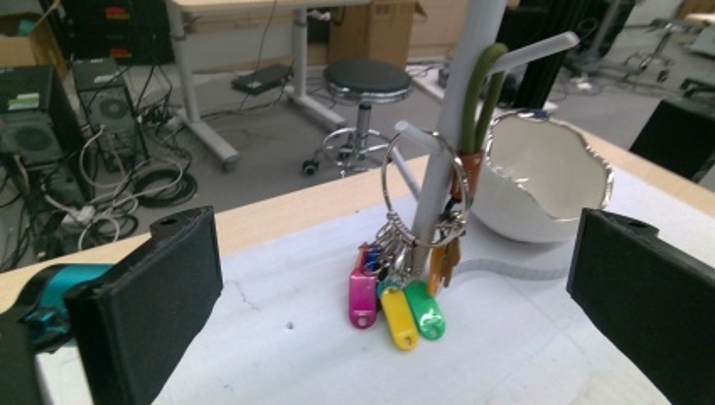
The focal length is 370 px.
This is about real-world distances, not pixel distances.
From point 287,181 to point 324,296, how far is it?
1.24 m

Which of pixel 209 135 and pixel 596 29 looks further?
pixel 596 29

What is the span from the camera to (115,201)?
1.28m

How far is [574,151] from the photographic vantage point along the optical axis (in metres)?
0.37

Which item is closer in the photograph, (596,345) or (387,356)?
(387,356)

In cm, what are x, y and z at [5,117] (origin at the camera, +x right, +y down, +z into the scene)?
(-100.6, -24.3, 104.1)

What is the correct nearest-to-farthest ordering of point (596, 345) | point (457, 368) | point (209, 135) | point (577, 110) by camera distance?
1. point (457, 368)
2. point (596, 345)
3. point (209, 135)
4. point (577, 110)

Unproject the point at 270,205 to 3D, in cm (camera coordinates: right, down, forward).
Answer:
(-9.9, 0.3, 41.4)

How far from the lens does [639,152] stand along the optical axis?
1.84m

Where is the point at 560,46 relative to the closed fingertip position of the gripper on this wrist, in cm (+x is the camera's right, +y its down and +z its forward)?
(8.7, -8.2, 5.9)

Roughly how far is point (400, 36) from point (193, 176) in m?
1.39

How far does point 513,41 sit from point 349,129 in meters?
1.95

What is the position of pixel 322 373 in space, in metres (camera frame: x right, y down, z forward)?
(-0.024, 0.120, 0.255)

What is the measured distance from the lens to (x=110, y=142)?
133.7 cm

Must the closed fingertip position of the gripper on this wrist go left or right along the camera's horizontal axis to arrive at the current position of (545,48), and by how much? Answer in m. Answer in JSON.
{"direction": "right", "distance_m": 0.082}

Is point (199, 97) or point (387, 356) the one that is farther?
point (199, 97)

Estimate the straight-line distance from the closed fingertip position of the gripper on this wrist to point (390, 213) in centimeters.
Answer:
18.3

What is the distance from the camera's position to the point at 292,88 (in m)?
2.04

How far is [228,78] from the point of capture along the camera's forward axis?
2.25m

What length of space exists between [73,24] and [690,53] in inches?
207.25

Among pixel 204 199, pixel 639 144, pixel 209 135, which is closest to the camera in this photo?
pixel 204 199

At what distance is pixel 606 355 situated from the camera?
11.28 inches

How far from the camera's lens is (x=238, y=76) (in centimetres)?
225.9

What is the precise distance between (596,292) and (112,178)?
165.7cm

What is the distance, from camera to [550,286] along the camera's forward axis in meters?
0.34

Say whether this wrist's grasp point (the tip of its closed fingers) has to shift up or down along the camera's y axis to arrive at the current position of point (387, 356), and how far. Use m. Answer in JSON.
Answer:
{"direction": "down", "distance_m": 0.106}

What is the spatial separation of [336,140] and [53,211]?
3.562 ft
